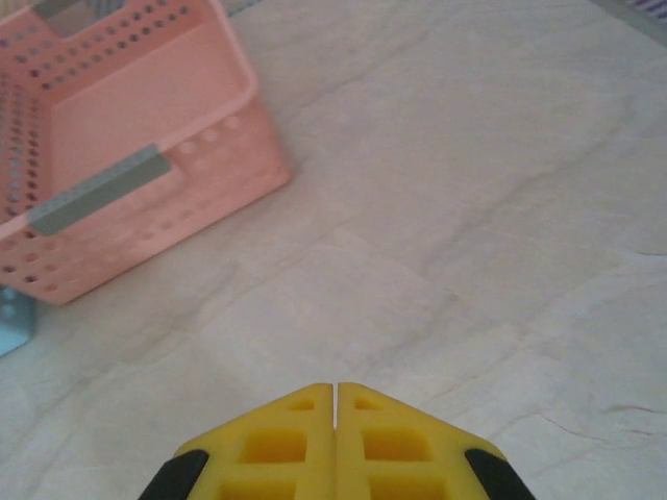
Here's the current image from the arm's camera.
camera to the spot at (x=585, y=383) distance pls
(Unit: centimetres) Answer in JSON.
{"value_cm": 18.3}

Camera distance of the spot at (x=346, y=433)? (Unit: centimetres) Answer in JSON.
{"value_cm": 6.8}

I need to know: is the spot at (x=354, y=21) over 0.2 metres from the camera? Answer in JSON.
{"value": true}

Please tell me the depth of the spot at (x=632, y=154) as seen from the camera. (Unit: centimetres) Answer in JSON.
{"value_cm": 23.1}

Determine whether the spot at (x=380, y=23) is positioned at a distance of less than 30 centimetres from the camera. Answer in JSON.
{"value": false}

